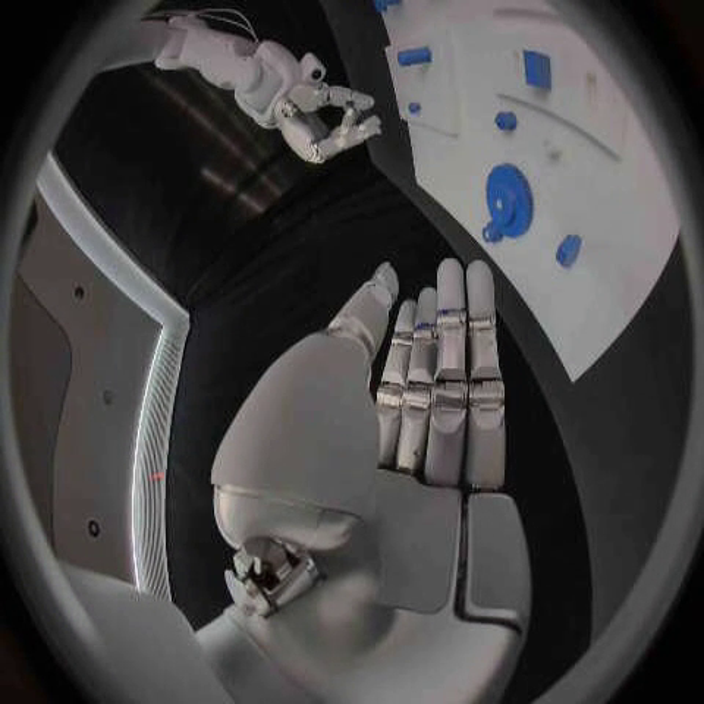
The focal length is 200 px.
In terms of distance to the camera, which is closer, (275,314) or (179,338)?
(275,314)

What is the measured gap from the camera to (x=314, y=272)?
40.30 inches

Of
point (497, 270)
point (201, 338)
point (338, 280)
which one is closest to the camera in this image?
point (497, 270)

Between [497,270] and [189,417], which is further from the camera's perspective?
[189,417]

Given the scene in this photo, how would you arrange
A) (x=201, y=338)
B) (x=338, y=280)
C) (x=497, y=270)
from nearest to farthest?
(x=497, y=270)
(x=338, y=280)
(x=201, y=338)

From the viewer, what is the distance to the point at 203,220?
41.15 inches

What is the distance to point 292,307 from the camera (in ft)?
3.225

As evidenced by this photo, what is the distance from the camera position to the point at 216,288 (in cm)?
146.5

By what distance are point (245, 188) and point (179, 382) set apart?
126.5 cm

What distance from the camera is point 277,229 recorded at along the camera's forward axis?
1.302 m

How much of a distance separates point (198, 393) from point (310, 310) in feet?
2.969

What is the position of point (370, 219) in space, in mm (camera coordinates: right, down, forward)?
(78, -597, 1013)

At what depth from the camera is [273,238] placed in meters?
1.337

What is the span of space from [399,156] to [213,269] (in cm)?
162.9

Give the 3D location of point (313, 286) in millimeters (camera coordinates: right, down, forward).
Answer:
(-221, -271, 980)

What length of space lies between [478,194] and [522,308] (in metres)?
0.125

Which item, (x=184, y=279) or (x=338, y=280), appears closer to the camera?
(x=338, y=280)

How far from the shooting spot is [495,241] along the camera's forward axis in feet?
0.600

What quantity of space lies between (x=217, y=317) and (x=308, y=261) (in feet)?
2.685

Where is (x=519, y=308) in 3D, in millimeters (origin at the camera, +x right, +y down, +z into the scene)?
(207, -45, 198)

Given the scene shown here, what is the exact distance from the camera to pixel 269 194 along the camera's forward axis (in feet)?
3.627

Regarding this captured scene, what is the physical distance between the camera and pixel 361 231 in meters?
1.024

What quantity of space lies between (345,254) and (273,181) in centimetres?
69.1
